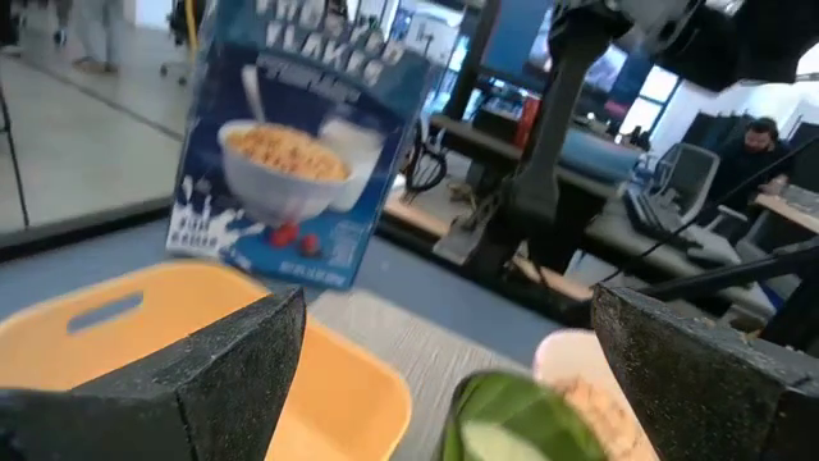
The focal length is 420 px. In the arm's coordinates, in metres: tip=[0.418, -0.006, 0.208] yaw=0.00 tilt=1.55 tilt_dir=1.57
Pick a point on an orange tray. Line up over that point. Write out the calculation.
Orange tray: at (348, 405)
Going straight down, the gripper lands: below the image
Gap right in the image: about 0.000 m
Gap up in the image: about 0.125 m
Image right, in the arm's axes = (cos(yaw), sin(yaw)) = (cos(0.00), sin(0.00)) = (1.000, 0.000)
Image up, in the arm's axes = (-sin(yaw), cos(yaw)) = (0.000, 1.000)
Move = gap right * image right + gap up * image up = 0.000 * (1.000, 0.000) + 0.125 * (0.000, 1.000) = (0.000, 0.125) m
New position = tip + move = (0.418, -0.006) + (0.000, 0.125) = (0.418, 0.119) m
Distance to move = sqrt(0.000^2 + 0.125^2) = 0.125 m
Lined up already (within 0.02 m)? 0.125 >= 0.02, so no
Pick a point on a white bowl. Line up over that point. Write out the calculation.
White bowl: at (279, 197)
Going straight down, the gripper lands: below the image
Gap right in the image: about -0.119 m
Gap up in the image: about 0.305 m
Image right, in the arm's axes = (cos(yaw), sin(yaw)) = (cos(0.00), sin(0.00)) = (1.000, 0.000)
Image up, in the arm's axes = (-sin(yaw), cos(yaw)) = (0.000, 1.000)
Move = gap right * image right + gap up * image up = -0.119 * (1.000, 0.000) + 0.305 * (0.000, 1.000) = (-0.119, 0.305) m
New position = tip + move = (0.418, -0.006) + (-0.119, 0.305) = (0.299, 0.299) m
Distance to move = sqrt((-0.119)^2 + 0.305^2) = 0.327 m
Lined up already (within 0.02 m)? 0.327 >= 0.02, so no
